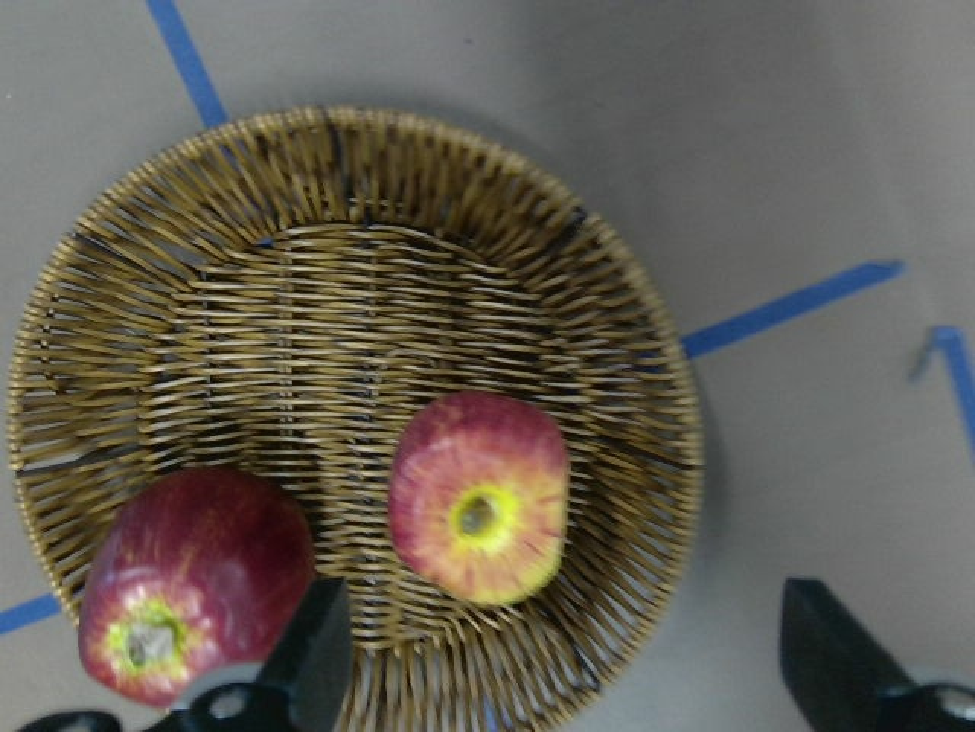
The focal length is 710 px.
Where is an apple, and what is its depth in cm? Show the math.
Position in the image: (479, 479)
Edges: (471, 601), (485, 392)
Size in the image = sqrt((485 - 471)^2 + (601 - 392)^2) = 209 px
Real size ≈ 6.8 cm
Depth = focal length * real size / size in the image = 710 * 6.8 / 209 = 23.1 cm
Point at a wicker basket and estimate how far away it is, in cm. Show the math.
Position in the image: (306, 273)
Edges: (40, 281), (688, 545)
Size in the image = sqrt((688 - 40)^2 + (545 - 281)^2) = 700 px
Real size ≈ 24.9 cm
Depth = focal length * real size / size in the image = 710 * 24.9 / 700 = 25.3 cm
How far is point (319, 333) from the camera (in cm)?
28.0
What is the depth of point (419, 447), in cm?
22.7
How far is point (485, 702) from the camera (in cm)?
28.7
